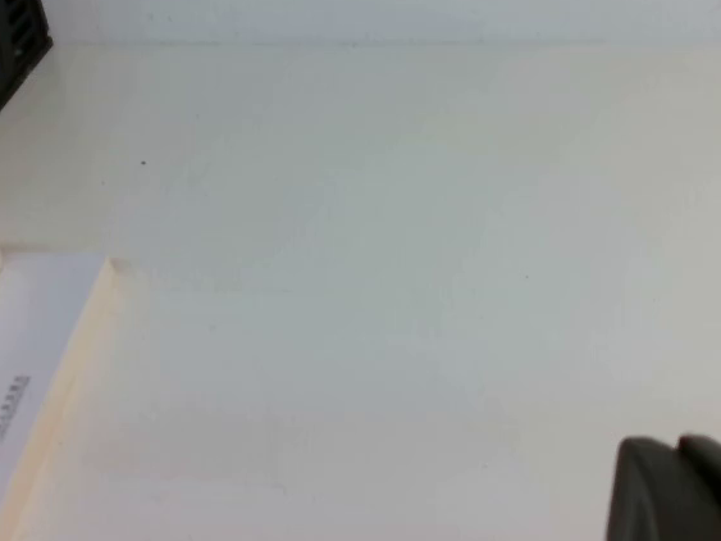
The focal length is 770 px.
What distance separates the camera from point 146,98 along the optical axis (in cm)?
52.1

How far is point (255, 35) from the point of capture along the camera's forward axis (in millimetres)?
577

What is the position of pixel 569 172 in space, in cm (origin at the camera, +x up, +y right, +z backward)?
(5.6, 11.9, -44.6)

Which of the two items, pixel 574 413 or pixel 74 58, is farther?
pixel 74 58

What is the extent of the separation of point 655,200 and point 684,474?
1.147ft

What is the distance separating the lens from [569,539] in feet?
0.889

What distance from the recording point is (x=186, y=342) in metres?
0.348

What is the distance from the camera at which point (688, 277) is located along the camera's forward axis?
37.5 cm

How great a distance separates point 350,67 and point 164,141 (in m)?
0.148

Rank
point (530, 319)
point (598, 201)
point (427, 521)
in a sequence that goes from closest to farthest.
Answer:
1. point (427, 521)
2. point (530, 319)
3. point (598, 201)

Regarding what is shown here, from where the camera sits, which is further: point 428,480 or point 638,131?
point 638,131

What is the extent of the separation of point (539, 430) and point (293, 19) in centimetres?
37.7

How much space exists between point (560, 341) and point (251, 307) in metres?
0.142

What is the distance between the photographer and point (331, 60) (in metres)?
0.559

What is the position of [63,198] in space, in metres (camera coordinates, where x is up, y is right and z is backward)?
(0.040, -0.165, -0.436)

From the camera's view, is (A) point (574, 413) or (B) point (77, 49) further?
(B) point (77, 49)

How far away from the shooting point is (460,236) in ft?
1.321

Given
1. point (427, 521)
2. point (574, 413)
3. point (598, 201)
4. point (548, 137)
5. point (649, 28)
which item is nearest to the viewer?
point (427, 521)

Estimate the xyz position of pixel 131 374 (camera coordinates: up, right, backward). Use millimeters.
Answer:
(-45, -98, -334)

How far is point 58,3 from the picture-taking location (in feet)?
1.860

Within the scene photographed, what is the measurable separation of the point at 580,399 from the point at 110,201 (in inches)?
10.65

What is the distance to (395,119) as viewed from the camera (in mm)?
495

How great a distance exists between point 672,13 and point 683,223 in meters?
0.224
